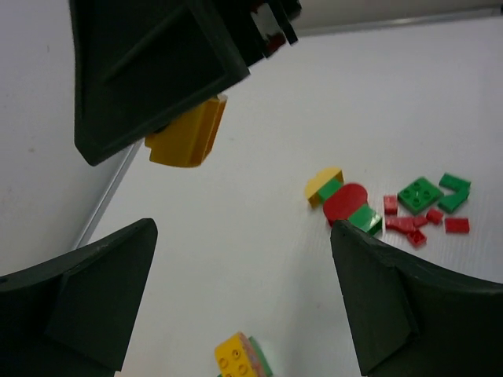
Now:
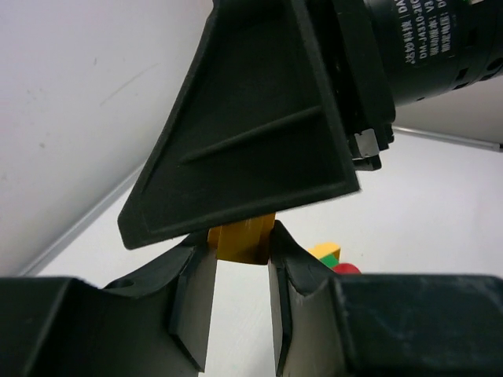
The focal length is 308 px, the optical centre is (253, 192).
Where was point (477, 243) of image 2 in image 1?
[483, 127]
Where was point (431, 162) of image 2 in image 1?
[423, 51]
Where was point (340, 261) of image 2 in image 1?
[345, 183]
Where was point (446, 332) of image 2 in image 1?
on the gripper
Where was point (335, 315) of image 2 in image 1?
on the gripper
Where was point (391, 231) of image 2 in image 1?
[391, 138]
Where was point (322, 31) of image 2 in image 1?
out of view
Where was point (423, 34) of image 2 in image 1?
out of view
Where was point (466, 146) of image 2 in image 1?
[461, 21]
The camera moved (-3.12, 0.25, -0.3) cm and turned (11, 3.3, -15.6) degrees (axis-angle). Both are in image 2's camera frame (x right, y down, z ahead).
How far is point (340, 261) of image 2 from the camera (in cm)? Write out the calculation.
Same point in image 1: (345, 183)
Lens distortion: small
Corrected for the turn = (345, 183) rotated by (-11, -3.3, 15.6) degrees = (319, 265)
Shift in x = 319 - 340 = -21 px
Pixels from centre = 319 - 253 = 66 px
Depth = (focal length * move right - pixels from centre * move ahead) / shift = (308 * (-3.12) - 66 * (-0.3)) / (-21) = (-960.96 - (-19.8)) / (-21) = -941.16 / (-21) = 44.8 cm
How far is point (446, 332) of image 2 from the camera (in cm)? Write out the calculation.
Same point in image 1: it moves with the camera, so can't triangulate
Depth ~ 3.0 cm
